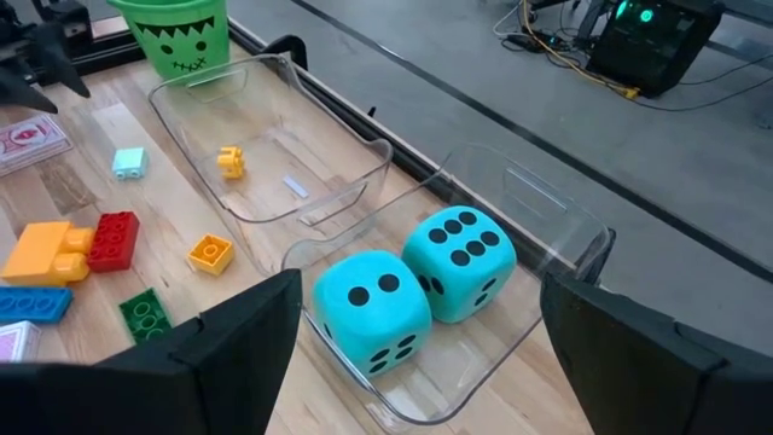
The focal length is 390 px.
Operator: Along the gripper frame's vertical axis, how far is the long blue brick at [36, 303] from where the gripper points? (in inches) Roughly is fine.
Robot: down by 6 in
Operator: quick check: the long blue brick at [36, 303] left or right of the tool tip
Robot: left
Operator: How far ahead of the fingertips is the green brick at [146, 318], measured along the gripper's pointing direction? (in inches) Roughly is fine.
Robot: 8 in
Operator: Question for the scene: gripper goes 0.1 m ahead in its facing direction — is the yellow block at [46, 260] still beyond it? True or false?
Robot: true
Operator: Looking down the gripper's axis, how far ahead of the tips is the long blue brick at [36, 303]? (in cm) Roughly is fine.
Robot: 21 cm
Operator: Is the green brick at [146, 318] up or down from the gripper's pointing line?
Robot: down
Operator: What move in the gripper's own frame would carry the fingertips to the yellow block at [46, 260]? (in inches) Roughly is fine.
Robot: left by 13 in / down by 4 in / forward by 9 in
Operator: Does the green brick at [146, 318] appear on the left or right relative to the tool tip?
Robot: left
